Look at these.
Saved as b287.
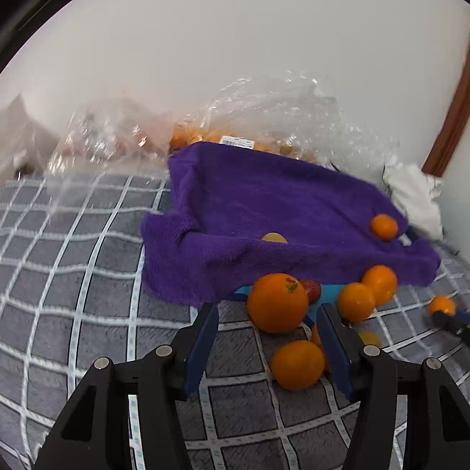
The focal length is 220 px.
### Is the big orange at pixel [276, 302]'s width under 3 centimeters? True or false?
False.

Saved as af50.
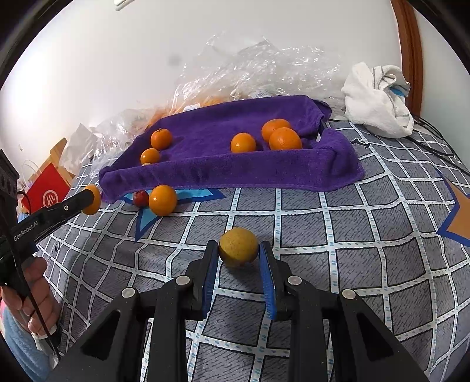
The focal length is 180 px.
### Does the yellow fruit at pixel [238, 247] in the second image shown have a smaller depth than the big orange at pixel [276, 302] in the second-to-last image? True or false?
True.

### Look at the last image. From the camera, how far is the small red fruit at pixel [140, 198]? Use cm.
20.3 centimeters.

